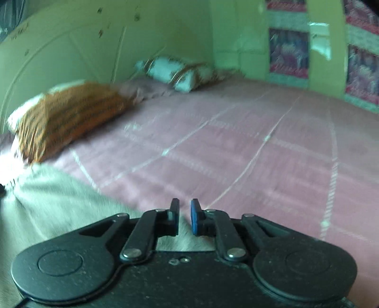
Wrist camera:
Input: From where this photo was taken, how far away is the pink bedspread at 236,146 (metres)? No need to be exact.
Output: about 0.36 m
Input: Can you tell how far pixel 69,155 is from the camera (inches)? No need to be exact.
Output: about 16 in
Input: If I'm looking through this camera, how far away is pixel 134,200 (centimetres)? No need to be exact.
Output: about 26 cm
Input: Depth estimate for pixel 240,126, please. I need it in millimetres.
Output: about 427 mm
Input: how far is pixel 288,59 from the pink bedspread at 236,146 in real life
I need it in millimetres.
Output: about 1453 mm
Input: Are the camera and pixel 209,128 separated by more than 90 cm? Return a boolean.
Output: false
